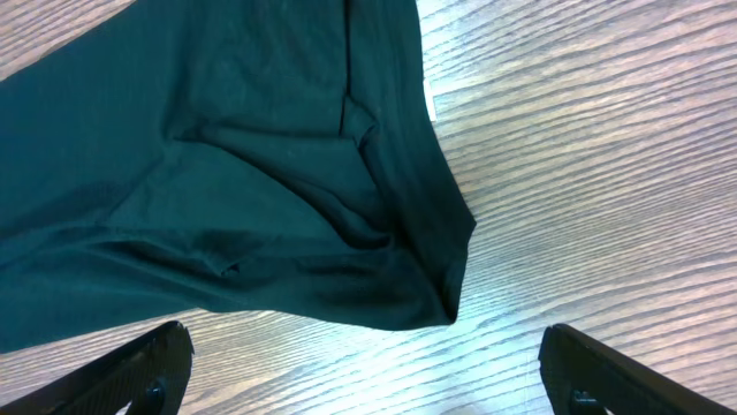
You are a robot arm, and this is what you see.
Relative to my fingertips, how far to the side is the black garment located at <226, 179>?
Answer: Left: 9.7 centimeters.
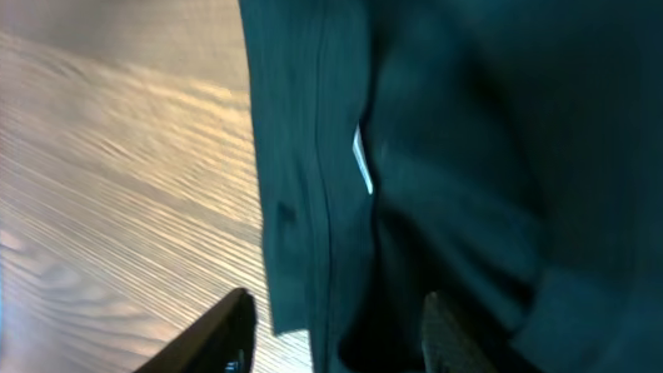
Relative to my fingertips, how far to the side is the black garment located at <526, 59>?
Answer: Right: 7.9 centimeters.
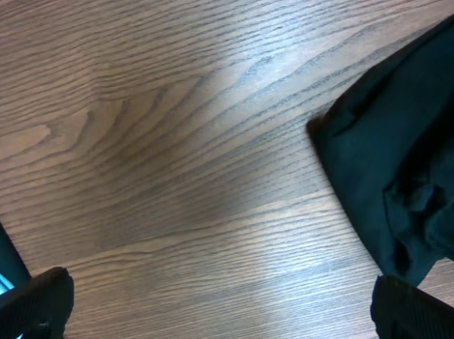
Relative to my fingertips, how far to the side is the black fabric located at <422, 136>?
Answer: Right: 16.3 centimeters.
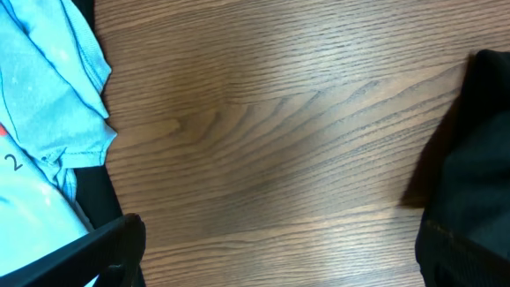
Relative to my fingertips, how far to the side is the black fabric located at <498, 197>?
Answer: Right: 17.8 centimeters.
